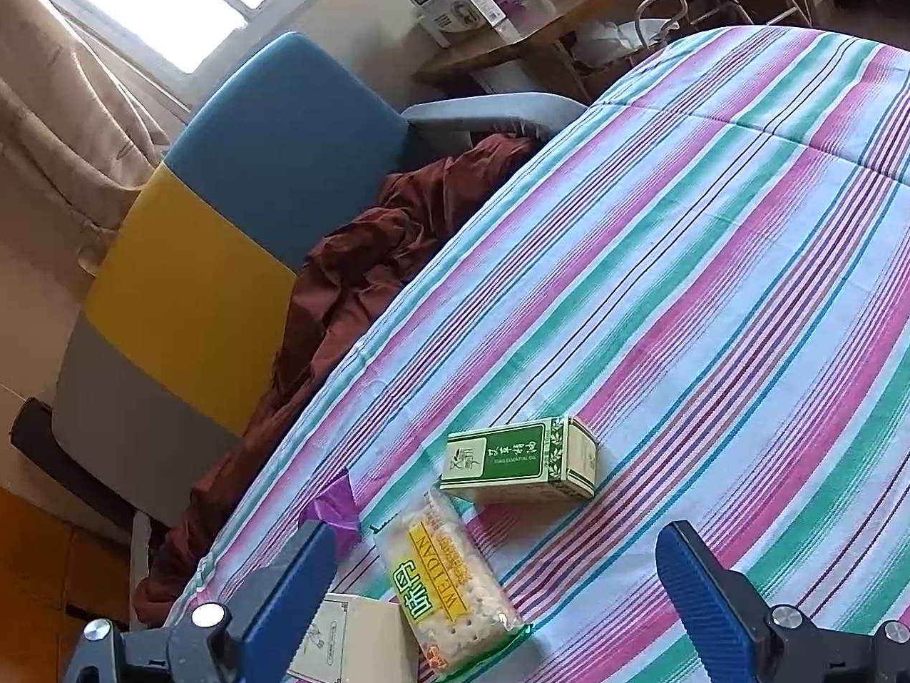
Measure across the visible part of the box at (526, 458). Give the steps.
True span ≈ 7.5 cm
Edge pixels: (443, 461), (596, 457)
Apparent span = √((596 − 443)² + (461 − 457)²) = 153 px
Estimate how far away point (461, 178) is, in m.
0.48
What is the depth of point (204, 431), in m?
0.82
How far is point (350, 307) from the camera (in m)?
0.49
